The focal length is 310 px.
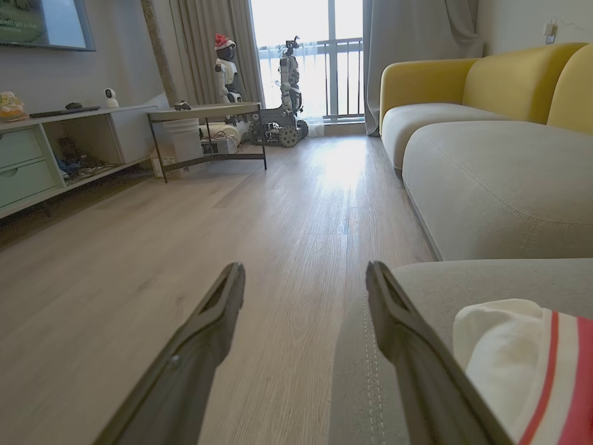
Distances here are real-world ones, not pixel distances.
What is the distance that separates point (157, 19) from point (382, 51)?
82.24 inches

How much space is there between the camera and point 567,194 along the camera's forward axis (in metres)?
0.508

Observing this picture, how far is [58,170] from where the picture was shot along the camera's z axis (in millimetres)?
1551

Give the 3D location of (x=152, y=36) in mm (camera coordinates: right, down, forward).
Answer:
(-1157, -1503, 2455)

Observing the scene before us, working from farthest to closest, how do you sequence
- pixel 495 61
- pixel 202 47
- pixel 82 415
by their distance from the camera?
1. pixel 202 47
2. pixel 495 61
3. pixel 82 415

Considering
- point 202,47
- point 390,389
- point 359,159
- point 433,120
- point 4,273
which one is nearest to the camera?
point 390,389

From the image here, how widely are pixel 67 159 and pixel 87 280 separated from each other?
1.187m

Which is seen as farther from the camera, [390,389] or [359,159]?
[359,159]

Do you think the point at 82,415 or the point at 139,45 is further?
the point at 139,45

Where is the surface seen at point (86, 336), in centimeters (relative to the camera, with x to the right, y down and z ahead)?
(-54.5, 29.7, 79.7)

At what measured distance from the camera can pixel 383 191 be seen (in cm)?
161.7

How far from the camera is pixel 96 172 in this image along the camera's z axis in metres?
1.825

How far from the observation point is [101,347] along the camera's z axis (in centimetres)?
75.9

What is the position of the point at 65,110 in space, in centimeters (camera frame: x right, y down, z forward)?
(-135.0, -65.1, 178.2)

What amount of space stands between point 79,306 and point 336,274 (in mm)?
785

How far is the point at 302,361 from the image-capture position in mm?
672

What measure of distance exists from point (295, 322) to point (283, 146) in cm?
256.2

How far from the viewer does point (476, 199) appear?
63.0 centimetres

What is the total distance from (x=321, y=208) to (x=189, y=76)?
2.657 m

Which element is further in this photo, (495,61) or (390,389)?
(495,61)

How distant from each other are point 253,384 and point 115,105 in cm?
229.9

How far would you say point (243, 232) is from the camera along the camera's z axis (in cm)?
130.8
